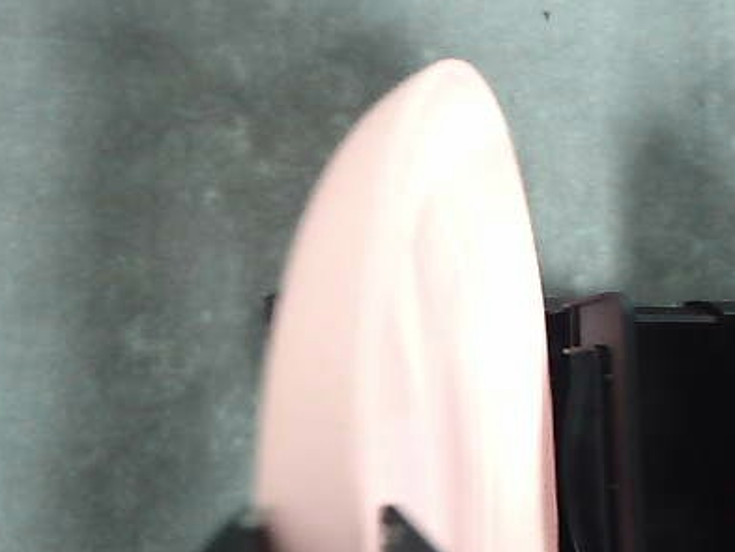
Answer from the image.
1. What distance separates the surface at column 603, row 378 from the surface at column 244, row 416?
Roughly 114 mm
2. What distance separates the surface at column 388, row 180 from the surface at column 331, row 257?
Roughly 16 mm
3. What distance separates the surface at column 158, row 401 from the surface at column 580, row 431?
Roughly 134 mm
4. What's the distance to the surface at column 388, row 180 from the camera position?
Roughly 119 mm
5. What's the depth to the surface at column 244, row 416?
Roughly 278 mm
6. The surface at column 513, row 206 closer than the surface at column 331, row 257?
Nope
